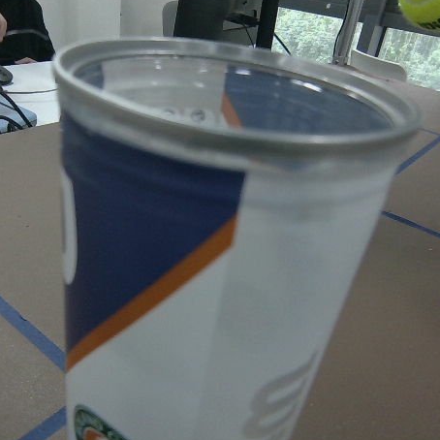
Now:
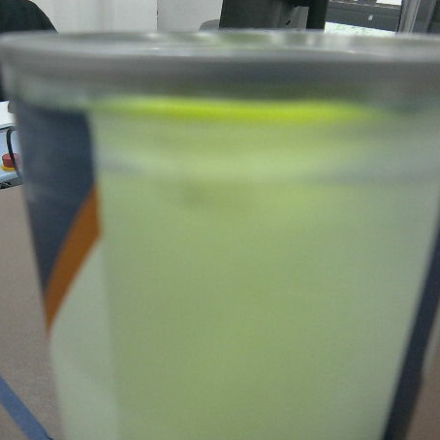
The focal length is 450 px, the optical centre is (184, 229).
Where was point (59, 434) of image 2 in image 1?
[36, 320]
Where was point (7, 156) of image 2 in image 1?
out of view
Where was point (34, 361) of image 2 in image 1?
[11, 269]
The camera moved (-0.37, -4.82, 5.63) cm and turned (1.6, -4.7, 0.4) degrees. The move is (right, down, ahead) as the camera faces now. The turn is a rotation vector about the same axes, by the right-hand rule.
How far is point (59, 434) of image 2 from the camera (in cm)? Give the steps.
Same point in image 1: (36, 320)
Lens distortion: small
Corrected for the turn = (36, 320) rotated by (-1.6, 4.7, -0.4) degrees = (76, 332)
Disparity in y = 332 − 434 = -102 px
Pixels from centre = 332 − 229 = 103 px
Depth = (focal length × move down − pixels from centre × move ahead) ÷ disparity = (450 × (-4.82) − 103 × 5.63) ÷ (-102) = (-2169 − 579.89) ÷ (-102) = -2748.89 ÷ (-102) = 26.9 cm
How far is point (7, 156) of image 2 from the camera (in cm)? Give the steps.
Same point in image 1: out of view, so can't triangulate
Estimated depth ≈ 74.1 cm
